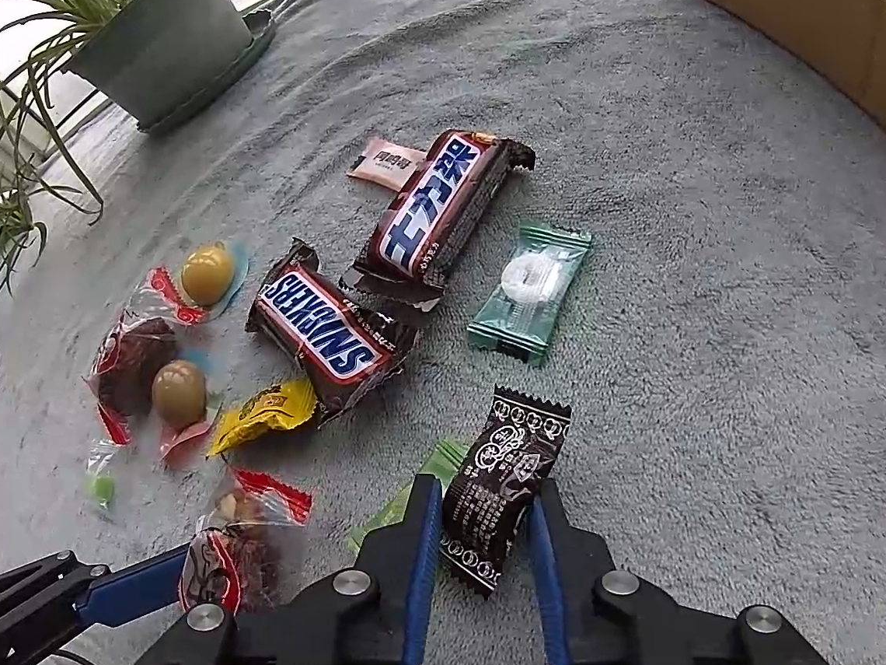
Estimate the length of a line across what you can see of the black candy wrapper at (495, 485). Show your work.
Actual size ≈ 5.0 cm
Opposite edges: (455, 570), (537, 398)
Size in pixels = √((537 − 455)² + (570 − 398)²) = 191 px
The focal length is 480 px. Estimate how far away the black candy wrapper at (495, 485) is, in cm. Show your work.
Depth = focal length × actual size / size in pixels = 480 × 5.0 / 191 = 12.6 cm
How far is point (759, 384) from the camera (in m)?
0.116
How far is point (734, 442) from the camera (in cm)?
11.3
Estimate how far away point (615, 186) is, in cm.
15.0
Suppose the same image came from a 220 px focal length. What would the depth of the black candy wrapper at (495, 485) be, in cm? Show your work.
Depth = focal length × actual size / size in pixels = 220 × 5.0 / 191 = 5.8 cm
